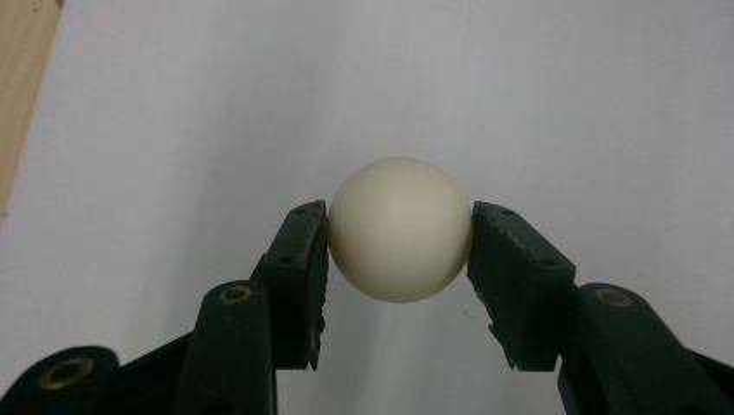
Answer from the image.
Q1. distance camera the surface at (577, 294)
I need it in centimeters.
A1. ~6.5 centimetres

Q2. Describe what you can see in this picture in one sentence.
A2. A smooth, off-white ball is held between the two dark jaws of my gripper, above a plain whitish surface with a strip of light wood-coloured material in the top left corner.

Q3. please estimate depth for the ball seen at (399, 230)
I need it in centimeters.
A3. ~8.4 centimetres

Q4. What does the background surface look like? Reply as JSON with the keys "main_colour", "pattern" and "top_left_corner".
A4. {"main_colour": "whitish grey", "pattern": "plain", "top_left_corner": "light wood-coloured"}

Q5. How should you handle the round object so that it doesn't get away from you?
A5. Keep a gentle, steady grip on opposite sides of it, and let go only where it can't roll away.

